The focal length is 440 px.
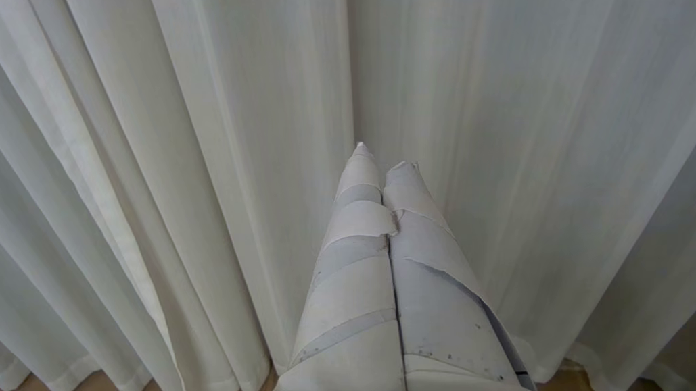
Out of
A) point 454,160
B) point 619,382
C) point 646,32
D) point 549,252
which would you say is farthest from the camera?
point 619,382

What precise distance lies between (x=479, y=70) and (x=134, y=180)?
1.862 feet

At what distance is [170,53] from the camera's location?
24.39 inches

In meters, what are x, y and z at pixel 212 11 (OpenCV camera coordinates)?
(-0.160, -0.217, 0.523)

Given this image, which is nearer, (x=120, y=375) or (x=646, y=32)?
(x=646, y=32)

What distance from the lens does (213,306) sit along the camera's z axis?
37.56 inches

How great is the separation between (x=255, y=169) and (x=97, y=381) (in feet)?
3.401

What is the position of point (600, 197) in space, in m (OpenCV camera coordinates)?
(0.451, 0.004, 0.786)

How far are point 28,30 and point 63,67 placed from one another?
56mm

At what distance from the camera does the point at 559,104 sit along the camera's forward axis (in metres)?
0.628

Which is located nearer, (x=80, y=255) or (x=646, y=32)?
(x=646, y=32)

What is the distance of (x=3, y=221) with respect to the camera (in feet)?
2.593

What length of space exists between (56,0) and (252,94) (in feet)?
0.851

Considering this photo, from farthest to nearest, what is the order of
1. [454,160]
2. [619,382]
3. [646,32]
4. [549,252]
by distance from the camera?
1. [619,382]
2. [549,252]
3. [454,160]
4. [646,32]

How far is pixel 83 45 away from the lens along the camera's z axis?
0.585 m

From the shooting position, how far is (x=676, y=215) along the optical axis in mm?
830

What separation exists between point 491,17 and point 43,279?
956 mm

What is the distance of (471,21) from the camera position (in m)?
0.588

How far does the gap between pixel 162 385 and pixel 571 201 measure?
3.360 ft

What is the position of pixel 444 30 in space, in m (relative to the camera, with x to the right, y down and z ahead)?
(0.128, -0.219, 0.592)

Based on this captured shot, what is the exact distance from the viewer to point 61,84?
1.943ft

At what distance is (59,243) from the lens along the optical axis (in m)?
0.848

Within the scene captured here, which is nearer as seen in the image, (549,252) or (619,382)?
(549,252)
